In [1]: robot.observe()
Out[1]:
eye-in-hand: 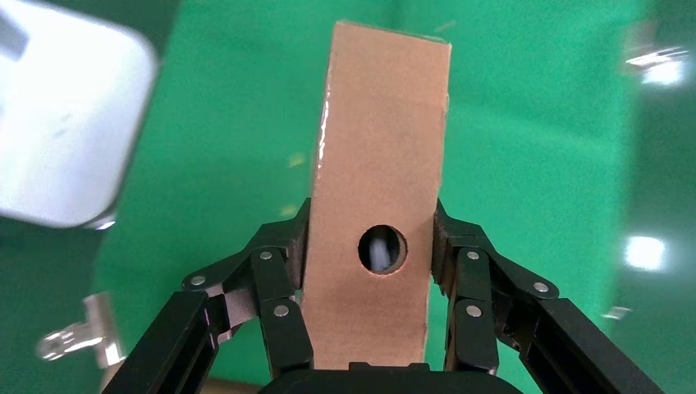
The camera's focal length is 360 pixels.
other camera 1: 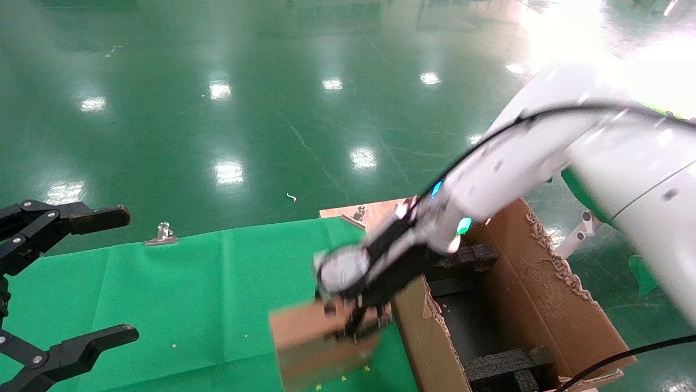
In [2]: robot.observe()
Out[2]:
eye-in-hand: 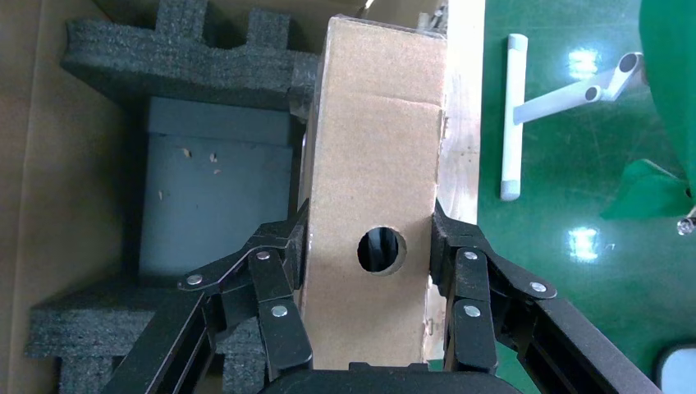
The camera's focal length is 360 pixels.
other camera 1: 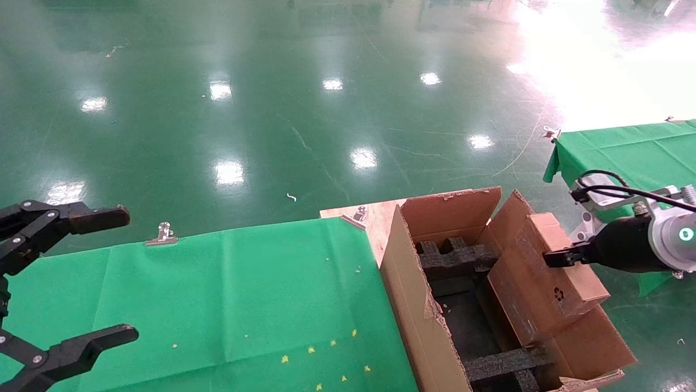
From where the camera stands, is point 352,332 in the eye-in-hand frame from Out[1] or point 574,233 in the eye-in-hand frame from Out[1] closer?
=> It looks like point 352,332 in the eye-in-hand frame from Out[1] is nearer.
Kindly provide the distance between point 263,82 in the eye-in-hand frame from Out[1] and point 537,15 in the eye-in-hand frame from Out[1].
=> The distance is about 34.1 centimeters.
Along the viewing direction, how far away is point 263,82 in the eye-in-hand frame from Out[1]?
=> The depth is 39.4 centimeters.
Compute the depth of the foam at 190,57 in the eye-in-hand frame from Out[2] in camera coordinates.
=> Close to 30.1 centimeters.
